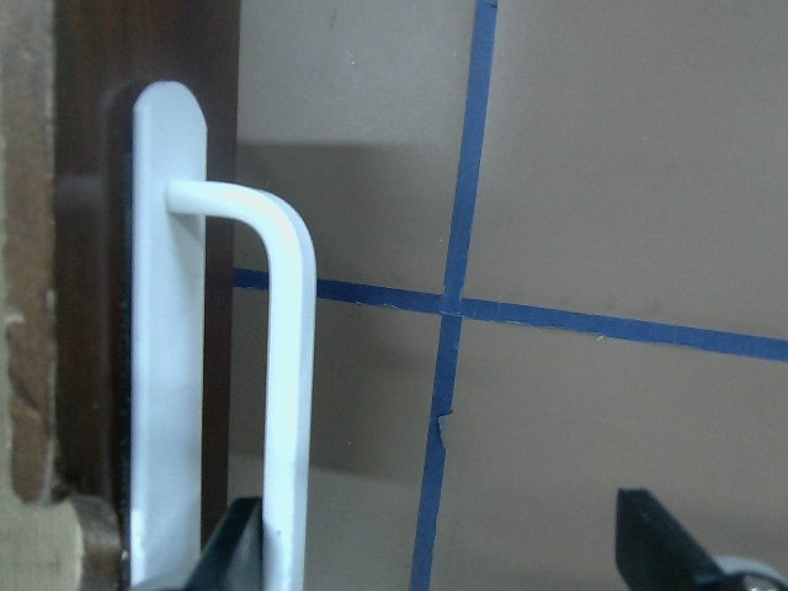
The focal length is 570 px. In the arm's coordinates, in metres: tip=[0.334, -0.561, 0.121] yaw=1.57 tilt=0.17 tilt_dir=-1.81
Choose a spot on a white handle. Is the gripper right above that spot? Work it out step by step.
White handle: pixel (174, 193)
Spot straight below the gripper: (462, 400)
Offset right in the image ≈ -0.058 m
Offset up in the image ≈ 0.085 m
Image right, in the arm's axes = (cos(yaw), sin(yaw)) = (cos(1.57), sin(1.57)) = (0.001, 1.000)
Image up, in the arm's axes = (-sin(yaw), cos(yaw)) = (-1.000, 0.001)
Move = offset right · image right + offset up · image up = -0.058 · (0.001, 1.000) + 0.085 · (-1.000, 0.001) = (-0.085, -0.058) m
New position = tip + move = (0.334, -0.561) + (-0.085, -0.058) = (0.249, -0.619) m
Length of the move = √((-0.085)² + (-0.058)²) = 0.103 m
Lined up (within 0.02 m)? 0.103 ≥ 0.02, so no
